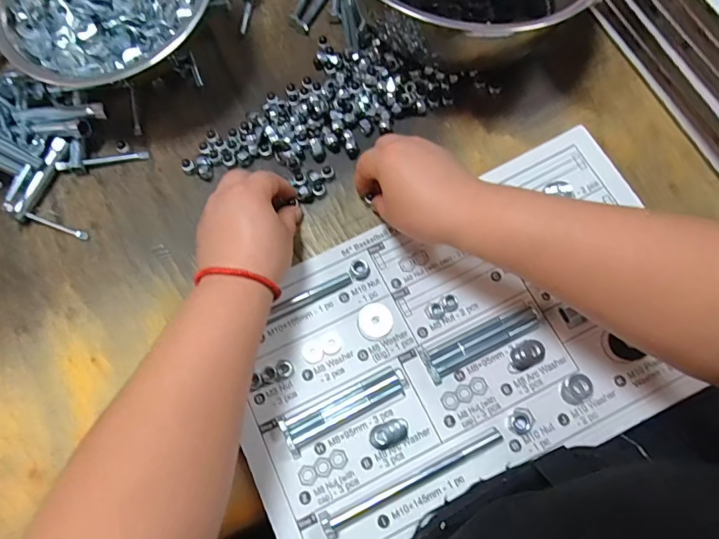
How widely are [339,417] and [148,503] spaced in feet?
0.523

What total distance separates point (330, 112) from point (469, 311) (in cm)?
23.3

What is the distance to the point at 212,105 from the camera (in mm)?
477

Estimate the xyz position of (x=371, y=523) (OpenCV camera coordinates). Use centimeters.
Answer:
(0.9, 19.1, 35.1)

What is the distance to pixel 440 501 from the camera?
35.1 cm

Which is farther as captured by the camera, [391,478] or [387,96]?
[387,96]

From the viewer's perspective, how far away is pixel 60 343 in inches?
16.11

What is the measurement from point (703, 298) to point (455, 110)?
11.19 inches

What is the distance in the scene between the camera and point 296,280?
410mm

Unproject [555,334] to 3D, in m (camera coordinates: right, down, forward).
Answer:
(0.164, 0.054, 0.389)

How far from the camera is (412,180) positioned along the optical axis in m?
0.343

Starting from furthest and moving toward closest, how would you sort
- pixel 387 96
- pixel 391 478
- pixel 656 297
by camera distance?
pixel 387 96 > pixel 391 478 > pixel 656 297

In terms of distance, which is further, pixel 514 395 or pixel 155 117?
pixel 155 117

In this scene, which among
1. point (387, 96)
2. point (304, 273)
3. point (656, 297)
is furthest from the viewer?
point (387, 96)

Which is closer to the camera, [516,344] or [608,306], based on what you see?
[608,306]

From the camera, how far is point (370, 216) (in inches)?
17.04

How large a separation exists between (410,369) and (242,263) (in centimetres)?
16.1

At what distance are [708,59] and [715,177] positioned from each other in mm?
106

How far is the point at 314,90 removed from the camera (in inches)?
18.48

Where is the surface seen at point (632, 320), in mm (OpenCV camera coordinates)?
(170, 32, 291)

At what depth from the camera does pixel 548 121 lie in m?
0.465

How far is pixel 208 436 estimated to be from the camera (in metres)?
0.271

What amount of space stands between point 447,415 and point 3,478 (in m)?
0.361
